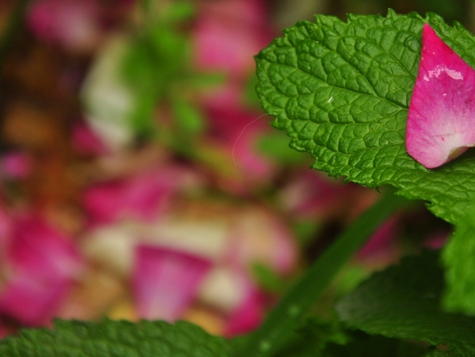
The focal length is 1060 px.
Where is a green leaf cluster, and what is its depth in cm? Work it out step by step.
Position in the image: (164, 77)
Edge pixels: (151, 4), (176, 148)
Apparent span = sqrt((176 - 151)^2 + (148 - 4)^2) = 146 px
True span ≈ 3.4 cm
Depth = focal length * true span / apparent span = 1060 * 3.4 / 146 = 24.7 cm
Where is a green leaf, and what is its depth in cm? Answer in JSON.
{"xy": [374, 100], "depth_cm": 14.1}
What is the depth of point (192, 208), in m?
0.246
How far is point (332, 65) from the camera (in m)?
0.142
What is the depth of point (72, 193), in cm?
25.2
